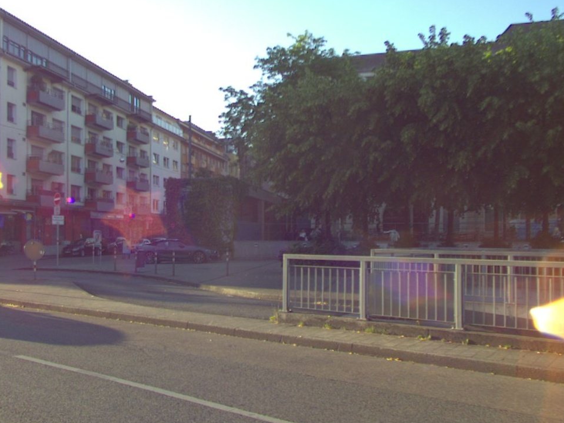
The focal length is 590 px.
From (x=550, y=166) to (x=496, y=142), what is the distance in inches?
59.9

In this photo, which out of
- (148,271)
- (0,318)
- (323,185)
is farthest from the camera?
(148,271)

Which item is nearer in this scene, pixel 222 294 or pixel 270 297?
pixel 270 297

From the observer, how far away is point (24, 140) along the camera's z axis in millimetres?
45787

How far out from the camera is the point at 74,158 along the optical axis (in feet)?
178

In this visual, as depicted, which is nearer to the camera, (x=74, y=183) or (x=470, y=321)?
(x=470, y=321)

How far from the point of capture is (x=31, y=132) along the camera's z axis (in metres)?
45.8

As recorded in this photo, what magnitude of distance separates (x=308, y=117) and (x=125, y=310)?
1063cm

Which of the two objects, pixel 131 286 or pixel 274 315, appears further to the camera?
pixel 131 286

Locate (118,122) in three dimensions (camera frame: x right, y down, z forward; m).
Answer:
(-18.61, -9.87, 65.04)

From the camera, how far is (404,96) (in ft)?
63.8

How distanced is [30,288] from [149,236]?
191 feet

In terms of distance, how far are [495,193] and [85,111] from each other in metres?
46.4

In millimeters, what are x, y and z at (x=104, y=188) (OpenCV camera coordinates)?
(-18864, -2424, 60147)

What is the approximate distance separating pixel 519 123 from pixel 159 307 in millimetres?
14654

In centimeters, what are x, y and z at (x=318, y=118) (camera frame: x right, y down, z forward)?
(113, -291, 1944)

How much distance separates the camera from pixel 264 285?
681 inches

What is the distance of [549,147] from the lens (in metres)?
17.8

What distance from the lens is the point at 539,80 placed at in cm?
1782

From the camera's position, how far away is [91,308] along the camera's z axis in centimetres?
1135

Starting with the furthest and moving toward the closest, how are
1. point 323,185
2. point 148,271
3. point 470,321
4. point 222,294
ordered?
point 148,271, point 323,185, point 222,294, point 470,321

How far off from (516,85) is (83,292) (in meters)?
13.8

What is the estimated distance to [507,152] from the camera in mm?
18392
